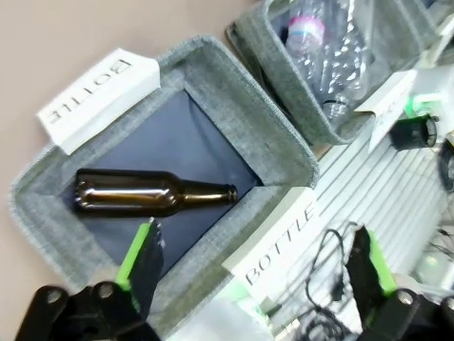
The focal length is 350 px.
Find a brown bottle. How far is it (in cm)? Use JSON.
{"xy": [114, 193], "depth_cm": 36.0}
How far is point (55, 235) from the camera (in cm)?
34.1
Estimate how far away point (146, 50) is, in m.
0.431
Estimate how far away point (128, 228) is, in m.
0.404
